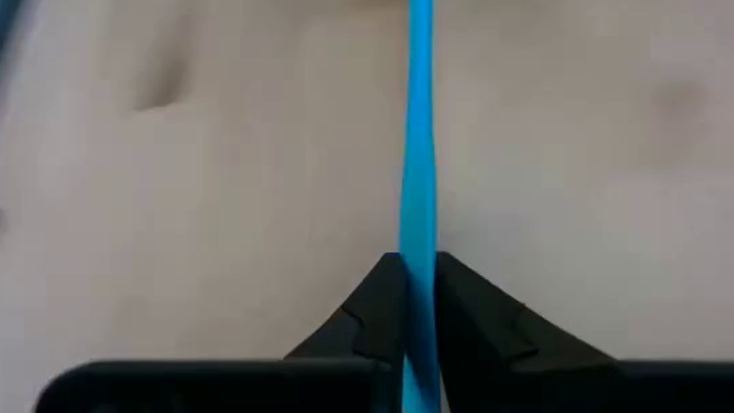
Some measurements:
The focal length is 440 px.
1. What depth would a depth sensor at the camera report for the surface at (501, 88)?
14.1 cm
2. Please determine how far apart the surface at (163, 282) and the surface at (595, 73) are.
15.3 cm
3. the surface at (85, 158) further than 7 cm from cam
yes
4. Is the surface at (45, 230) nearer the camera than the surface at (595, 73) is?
no
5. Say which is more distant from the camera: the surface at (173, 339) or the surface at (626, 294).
the surface at (173, 339)
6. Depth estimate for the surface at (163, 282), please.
14.0 cm
